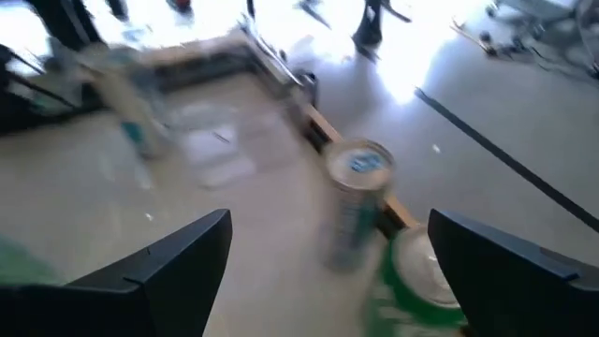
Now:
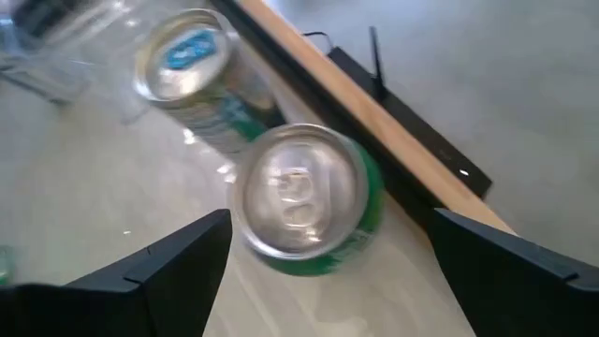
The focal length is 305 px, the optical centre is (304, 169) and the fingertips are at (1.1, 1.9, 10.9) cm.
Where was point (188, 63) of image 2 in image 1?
[363, 171]
